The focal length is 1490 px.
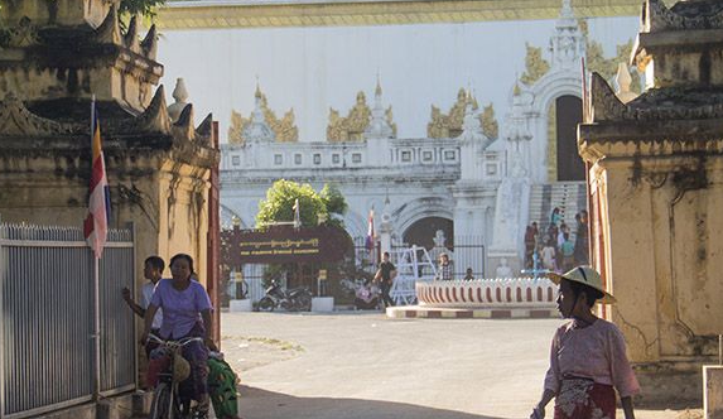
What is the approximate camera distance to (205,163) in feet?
53.0

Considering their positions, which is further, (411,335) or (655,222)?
(411,335)

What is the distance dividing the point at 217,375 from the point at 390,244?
30.7 m

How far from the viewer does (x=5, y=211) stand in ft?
48.6

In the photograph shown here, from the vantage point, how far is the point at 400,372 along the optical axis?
18488 millimetres

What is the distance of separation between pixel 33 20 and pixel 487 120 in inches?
1448

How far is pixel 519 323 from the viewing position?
30004mm

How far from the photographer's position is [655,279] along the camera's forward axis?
14031mm

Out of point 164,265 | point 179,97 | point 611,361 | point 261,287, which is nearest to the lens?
point 611,361

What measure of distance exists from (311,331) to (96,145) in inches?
606

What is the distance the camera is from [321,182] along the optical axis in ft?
145

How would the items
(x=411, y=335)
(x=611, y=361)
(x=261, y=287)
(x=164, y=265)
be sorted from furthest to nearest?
(x=261, y=287), (x=411, y=335), (x=164, y=265), (x=611, y=361)

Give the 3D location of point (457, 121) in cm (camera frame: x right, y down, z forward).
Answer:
(337, -308, 5233)

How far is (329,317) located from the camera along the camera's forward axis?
3421cm

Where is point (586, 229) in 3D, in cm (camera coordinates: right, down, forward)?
(608, 53, 4019)

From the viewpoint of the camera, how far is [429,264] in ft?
134

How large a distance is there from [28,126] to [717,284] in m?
6.84

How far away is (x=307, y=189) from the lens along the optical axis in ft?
132

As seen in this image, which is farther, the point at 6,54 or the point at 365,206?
the point at 365,206

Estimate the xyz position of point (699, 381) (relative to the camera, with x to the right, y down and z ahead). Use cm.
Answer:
(318, 162, 1392)

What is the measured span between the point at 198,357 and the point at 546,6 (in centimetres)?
4176

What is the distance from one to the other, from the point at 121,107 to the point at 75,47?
0.87 metres

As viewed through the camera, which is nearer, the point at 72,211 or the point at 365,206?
the point at 72,211
